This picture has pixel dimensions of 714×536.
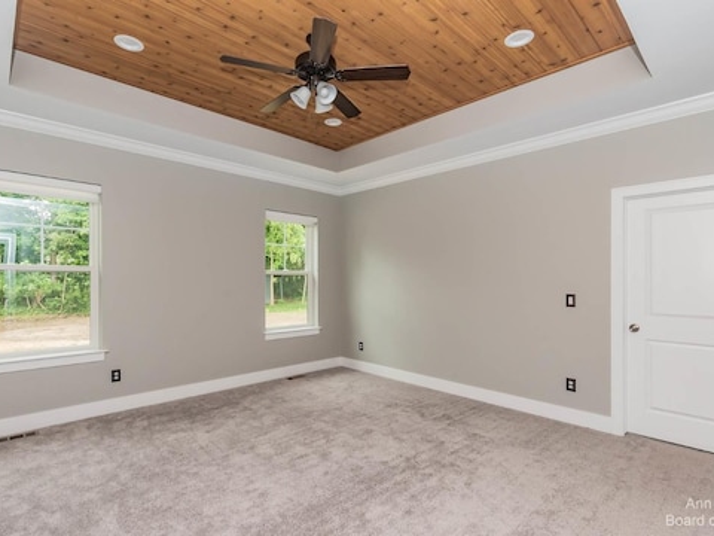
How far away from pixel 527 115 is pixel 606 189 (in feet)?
2.98

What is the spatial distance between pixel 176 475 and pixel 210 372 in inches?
76.1

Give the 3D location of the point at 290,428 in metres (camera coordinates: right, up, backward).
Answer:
(-0.55, -1.32, -3.50)

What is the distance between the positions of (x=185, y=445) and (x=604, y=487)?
2801 millimetres

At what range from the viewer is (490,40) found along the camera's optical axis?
2812 millimetres

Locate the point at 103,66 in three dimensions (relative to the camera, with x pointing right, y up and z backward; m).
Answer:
(-1.87, 1.48, -3.05)

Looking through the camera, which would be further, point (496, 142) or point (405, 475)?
point (496, 142)

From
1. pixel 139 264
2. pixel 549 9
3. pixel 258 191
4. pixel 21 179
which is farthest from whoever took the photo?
pixel 258 191

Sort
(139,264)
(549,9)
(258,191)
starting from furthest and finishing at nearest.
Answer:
(258,191) → (139,264) → (549,9)

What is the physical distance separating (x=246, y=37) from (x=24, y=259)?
8.65ft

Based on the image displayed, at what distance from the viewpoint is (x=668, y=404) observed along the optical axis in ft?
10.9

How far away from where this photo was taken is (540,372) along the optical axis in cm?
396

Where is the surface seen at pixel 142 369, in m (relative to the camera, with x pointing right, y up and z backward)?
(-2.08, -0.99, -4.03)

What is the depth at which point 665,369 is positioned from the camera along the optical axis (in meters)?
3.36

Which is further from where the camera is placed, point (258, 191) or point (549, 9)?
point (258, 191)

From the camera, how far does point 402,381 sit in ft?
16.6

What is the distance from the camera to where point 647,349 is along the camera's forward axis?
344 cm

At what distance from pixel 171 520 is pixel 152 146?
328cm

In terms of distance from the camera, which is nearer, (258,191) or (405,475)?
(405,475)

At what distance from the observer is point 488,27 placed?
266 centimetres

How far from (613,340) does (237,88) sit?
3681mm

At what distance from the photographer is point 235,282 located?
4.78 m

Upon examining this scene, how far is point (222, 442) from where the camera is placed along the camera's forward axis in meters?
3.17
